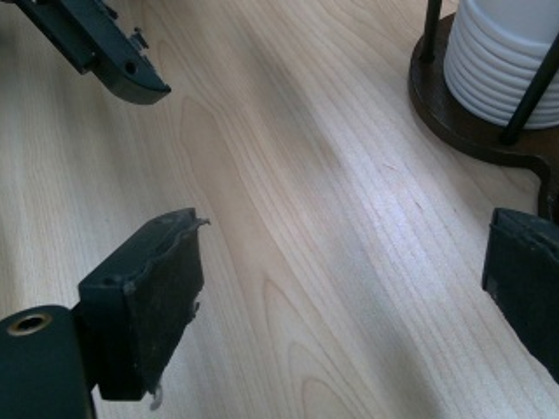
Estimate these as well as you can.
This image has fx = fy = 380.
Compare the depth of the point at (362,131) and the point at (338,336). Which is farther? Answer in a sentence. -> The point at (362,131), it's more distant.
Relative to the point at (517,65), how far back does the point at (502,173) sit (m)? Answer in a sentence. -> That's about 0.032 metres.
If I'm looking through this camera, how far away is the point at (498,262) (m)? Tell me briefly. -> Looks like 0.086 metres.
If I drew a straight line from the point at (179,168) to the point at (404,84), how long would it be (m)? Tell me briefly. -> Roughly 0.135 metres in a straight line.
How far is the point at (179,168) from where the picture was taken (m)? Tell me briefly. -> Estimated at 0.214 metres.
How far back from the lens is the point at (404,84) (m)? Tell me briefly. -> About 0.211 metres.
